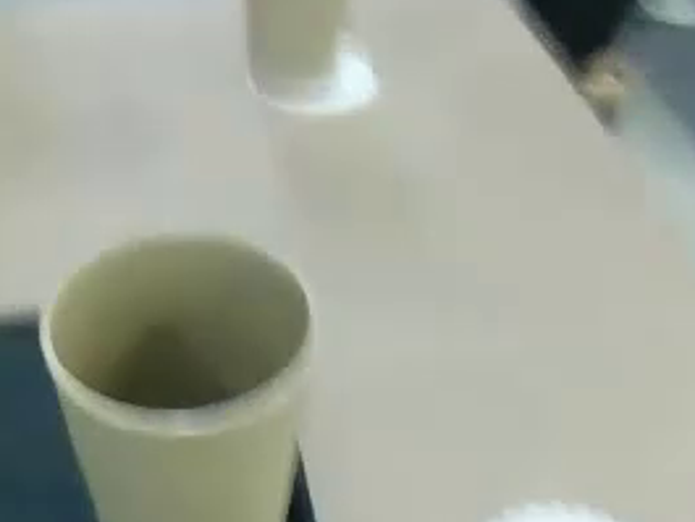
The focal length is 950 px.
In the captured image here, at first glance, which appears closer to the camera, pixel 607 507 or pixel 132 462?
pixel 132 462

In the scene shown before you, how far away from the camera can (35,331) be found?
1.599 ft

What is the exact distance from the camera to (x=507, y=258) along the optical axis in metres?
0.57

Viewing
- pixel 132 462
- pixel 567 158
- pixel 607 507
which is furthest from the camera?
pixel 567 158

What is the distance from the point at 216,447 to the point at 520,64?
0.56 meters

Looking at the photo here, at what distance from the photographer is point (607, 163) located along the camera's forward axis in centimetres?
66.6

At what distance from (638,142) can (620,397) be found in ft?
6.39

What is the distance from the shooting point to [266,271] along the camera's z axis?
31.1 centimetres

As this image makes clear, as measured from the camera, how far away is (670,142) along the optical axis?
232.9 centimetres

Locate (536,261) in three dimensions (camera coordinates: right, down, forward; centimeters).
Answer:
(11.6, -0.1, 57.6)

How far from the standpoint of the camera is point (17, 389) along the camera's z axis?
1.499 feet

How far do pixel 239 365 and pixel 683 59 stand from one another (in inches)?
104.13

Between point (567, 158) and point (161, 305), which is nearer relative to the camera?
point (161, 305)

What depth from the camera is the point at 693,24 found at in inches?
112.46

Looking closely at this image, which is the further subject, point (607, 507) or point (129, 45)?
point (129, 45)

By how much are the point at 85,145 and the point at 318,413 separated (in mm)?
272

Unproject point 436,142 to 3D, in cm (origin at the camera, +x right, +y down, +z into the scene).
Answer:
(6.3, -8.2, 65.9)

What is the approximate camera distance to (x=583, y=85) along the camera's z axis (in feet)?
7.76

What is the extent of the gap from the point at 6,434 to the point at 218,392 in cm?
15.2

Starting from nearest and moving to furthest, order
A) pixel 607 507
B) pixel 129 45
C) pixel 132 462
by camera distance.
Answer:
1. pixel 132 462
2. pixel 607 507
3. pixel 129 45

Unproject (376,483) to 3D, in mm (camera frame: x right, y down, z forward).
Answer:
(15, 105, 441)

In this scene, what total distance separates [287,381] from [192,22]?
0.56 metres

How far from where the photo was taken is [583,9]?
2.19 metres
